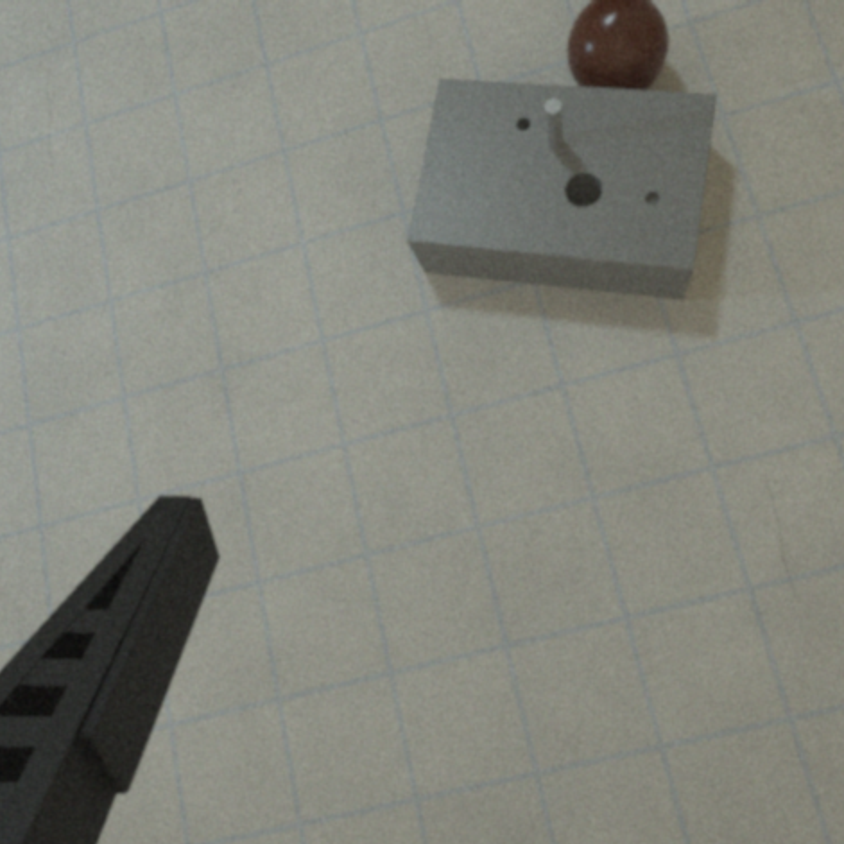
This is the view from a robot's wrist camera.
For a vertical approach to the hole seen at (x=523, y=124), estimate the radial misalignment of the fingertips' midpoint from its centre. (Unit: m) 0.161
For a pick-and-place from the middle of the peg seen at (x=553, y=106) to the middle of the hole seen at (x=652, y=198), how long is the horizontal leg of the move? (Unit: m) 0.043
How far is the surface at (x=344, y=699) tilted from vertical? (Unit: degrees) 90
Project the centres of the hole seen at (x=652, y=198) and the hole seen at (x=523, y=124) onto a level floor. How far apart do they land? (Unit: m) 0.058
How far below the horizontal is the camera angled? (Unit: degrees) 73
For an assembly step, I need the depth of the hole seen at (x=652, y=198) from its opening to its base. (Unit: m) 0.003
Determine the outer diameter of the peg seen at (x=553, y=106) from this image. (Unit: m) 0.006
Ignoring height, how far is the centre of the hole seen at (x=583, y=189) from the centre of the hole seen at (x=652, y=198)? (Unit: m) 0.025
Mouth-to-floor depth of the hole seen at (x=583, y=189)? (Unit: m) 0.015
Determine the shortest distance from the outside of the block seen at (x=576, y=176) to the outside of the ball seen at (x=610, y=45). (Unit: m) 0.005
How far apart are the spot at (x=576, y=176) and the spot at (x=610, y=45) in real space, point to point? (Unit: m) 0.050
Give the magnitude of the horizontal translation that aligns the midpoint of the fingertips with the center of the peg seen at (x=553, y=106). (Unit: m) 0.152
